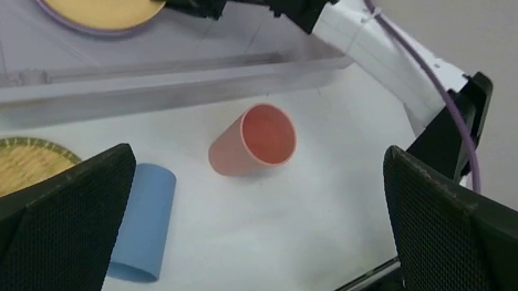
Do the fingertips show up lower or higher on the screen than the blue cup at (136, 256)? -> higher
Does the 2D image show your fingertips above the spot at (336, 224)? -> yes
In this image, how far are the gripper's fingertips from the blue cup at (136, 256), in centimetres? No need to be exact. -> 39
